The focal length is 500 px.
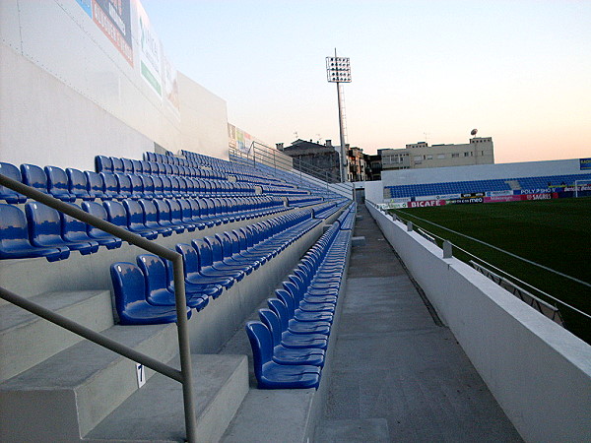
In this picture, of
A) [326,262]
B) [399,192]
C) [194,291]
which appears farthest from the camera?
[399,192]

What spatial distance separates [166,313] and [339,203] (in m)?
21.7

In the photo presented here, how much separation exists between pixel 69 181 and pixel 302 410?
10.3ft

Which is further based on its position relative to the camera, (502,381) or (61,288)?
(502,381)

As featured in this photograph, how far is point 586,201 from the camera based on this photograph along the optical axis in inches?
1167

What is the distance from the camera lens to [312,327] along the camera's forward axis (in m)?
3.54

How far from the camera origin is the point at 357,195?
120 ft

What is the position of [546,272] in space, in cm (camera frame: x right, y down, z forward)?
(436, 88, 872)

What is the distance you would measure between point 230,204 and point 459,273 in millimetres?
4030

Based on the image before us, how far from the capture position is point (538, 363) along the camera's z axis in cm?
265

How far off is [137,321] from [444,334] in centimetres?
367

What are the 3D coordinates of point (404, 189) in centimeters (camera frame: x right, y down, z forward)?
(824, -242, 3791)

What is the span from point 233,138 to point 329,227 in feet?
34.4

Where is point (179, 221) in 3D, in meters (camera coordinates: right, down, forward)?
(-1.22, -0.01, 5.28)

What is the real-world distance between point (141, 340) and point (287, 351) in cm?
109

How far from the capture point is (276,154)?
92.5 feet

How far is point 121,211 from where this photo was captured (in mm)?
4125

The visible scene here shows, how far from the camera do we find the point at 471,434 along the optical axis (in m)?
3.05

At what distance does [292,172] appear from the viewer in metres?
25.4

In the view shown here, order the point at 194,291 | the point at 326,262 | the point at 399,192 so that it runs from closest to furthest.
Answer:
1. the point at 194,291
2. the point at 326,262
3. the point at 399,192

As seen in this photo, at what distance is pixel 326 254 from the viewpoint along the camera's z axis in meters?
7.26

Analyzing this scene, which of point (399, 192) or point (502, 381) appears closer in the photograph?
point (502, 381)

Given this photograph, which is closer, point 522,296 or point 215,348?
point 215,348
